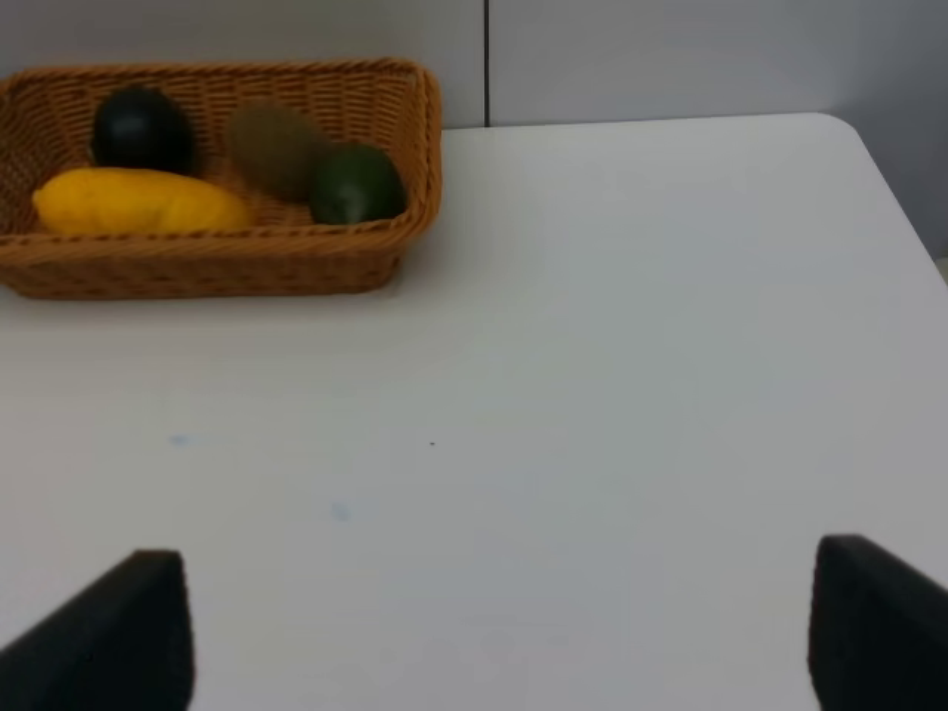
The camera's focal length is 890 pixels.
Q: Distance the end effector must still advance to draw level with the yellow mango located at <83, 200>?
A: 15.0 in.
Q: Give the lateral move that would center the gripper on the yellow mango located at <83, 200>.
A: 8.3 in left.
